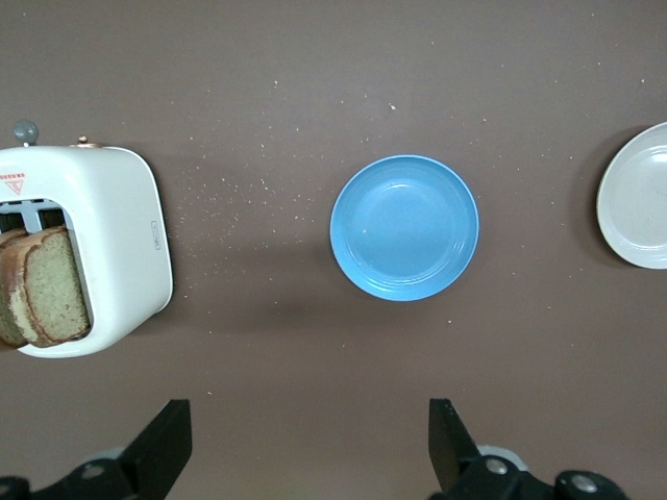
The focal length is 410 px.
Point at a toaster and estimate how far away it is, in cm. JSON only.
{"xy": [96, 190], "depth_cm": 41.0}
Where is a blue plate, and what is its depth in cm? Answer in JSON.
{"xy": [403, 229], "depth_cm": 55.4}
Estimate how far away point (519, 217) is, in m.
0.558
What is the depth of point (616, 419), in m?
0.627
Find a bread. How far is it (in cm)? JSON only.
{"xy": [40, 281], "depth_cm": 36.5}
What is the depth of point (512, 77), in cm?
51.8
